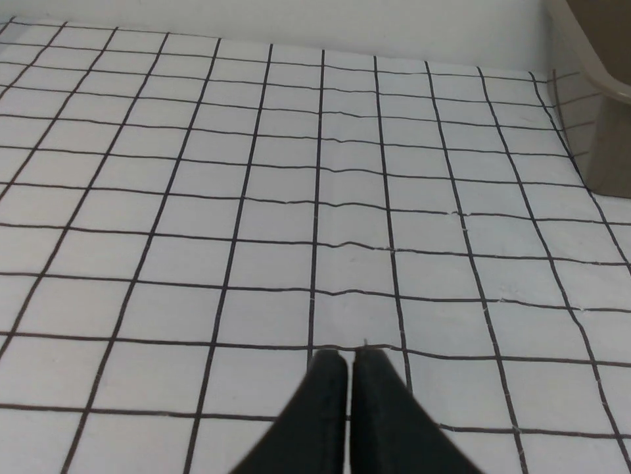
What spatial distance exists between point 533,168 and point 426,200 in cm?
9.6

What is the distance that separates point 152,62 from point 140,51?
2.3 cm

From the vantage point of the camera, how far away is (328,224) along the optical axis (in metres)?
0.37

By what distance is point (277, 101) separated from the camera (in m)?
0.48

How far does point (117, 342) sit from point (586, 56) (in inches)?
12.76

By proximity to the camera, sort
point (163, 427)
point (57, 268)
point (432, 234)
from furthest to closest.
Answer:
point (432, 234)
point (57, 268)
point (163, 427)

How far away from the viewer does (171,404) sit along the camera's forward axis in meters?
0.27

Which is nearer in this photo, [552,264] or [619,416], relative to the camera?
[619,416]

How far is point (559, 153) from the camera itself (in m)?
0.45

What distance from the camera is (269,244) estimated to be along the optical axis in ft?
1.15

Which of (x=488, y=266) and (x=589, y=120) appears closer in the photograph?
(x=488, y=266)

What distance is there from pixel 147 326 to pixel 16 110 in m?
0.24

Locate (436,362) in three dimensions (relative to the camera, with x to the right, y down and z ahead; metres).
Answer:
(0.060, 0.062, 0.292)

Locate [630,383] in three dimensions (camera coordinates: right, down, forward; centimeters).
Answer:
(15.6, 7.3, 28.9)

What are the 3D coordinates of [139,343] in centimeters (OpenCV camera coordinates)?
(-8.5, 5.1, 29.0)

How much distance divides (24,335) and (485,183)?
0.975 feet

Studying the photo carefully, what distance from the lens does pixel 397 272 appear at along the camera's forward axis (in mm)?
339

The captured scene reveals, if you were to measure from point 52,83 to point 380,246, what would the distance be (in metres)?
0.30

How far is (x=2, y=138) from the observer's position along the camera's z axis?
0.41 m

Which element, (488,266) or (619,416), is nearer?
(619,416)

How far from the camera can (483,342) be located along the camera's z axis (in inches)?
11.95

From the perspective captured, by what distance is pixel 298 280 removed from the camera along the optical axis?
12.93 inches

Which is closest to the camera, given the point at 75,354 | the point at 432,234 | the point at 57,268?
the point at 75,354
